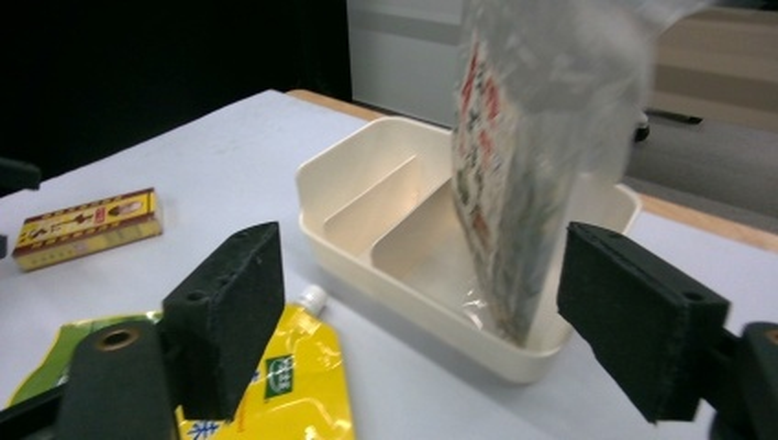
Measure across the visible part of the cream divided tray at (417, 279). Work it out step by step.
Real span ~ 23.9 cm
Edge pixels: (340, 143), (532, 380)
Span in the image = sqrt((532 - 340)**2 + (380 - 143)**2) = 305 px
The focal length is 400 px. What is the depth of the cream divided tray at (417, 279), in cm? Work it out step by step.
Distance from the camera = focal length * real span / span in the image = 400 * 23.9 / 305 = 31.3 cm
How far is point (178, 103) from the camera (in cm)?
144.0
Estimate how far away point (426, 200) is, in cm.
32.6
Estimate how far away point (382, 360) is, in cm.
28.7
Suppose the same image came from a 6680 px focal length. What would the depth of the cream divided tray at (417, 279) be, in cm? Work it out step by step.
Distance from the camera = focal length * real span / span in the image = 6680 * 23.9 / 305 = 523.4 cm
